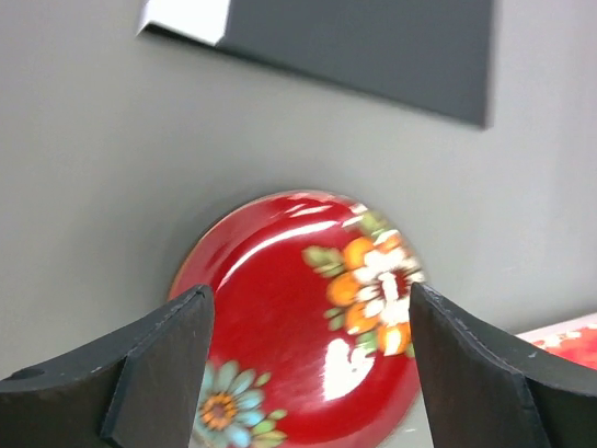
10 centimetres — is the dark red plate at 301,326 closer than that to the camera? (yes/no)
no
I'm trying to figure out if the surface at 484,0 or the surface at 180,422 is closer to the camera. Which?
the surface at 180,422
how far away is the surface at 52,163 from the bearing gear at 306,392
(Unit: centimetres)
bearing gear not visible
